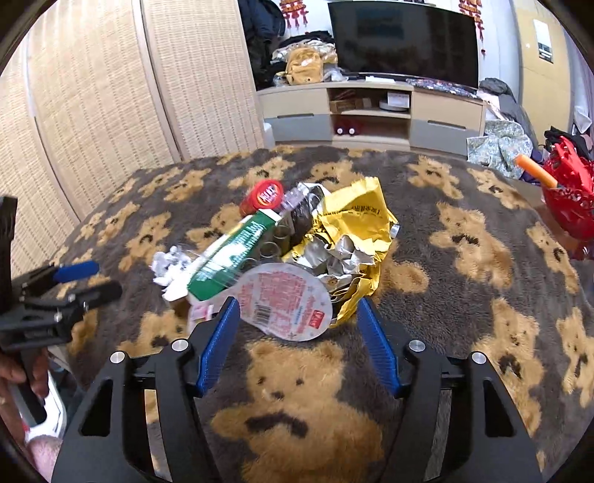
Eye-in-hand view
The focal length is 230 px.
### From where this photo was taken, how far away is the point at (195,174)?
Roughly 449 mm

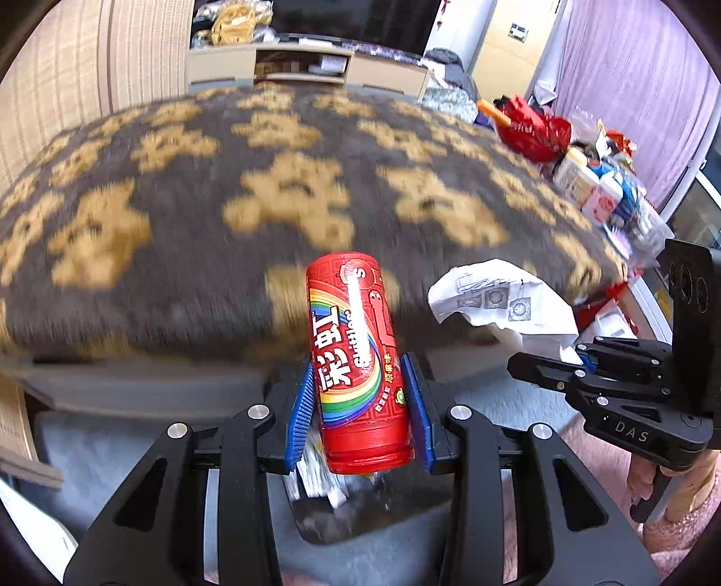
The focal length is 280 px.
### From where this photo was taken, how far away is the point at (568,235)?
Roughly 299 mm

